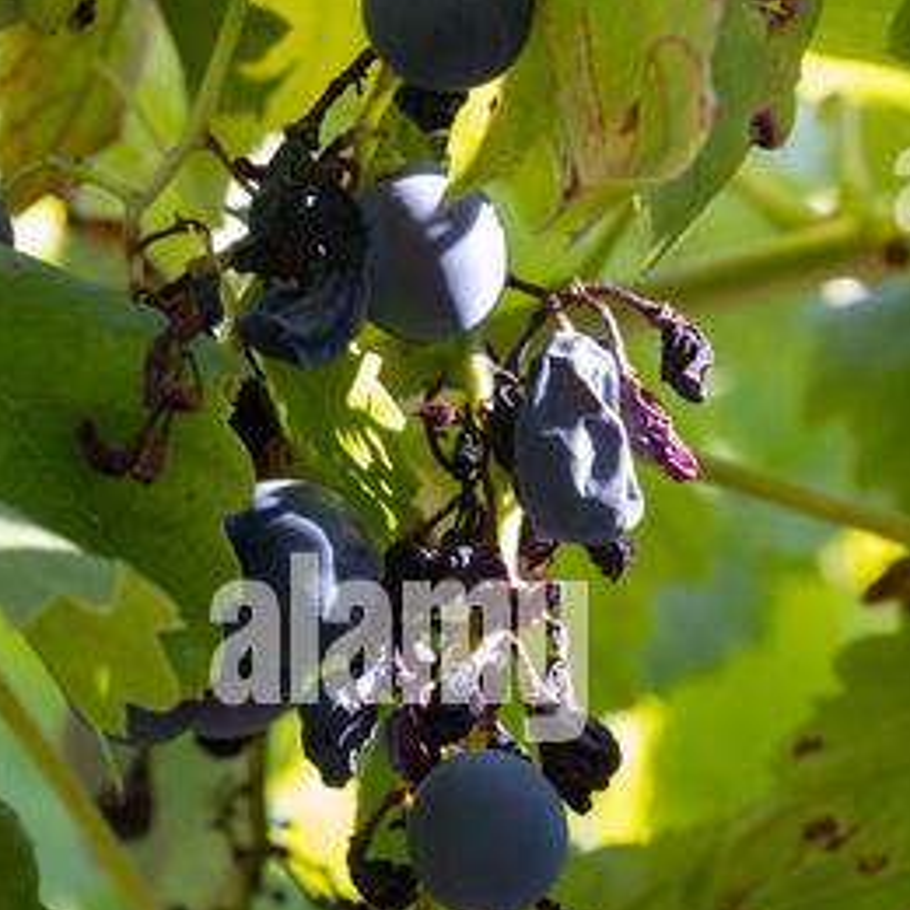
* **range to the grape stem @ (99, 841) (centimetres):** 44
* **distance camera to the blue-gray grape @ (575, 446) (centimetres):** 34
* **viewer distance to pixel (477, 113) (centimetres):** 36
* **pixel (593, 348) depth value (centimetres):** 34
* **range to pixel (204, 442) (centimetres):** 35
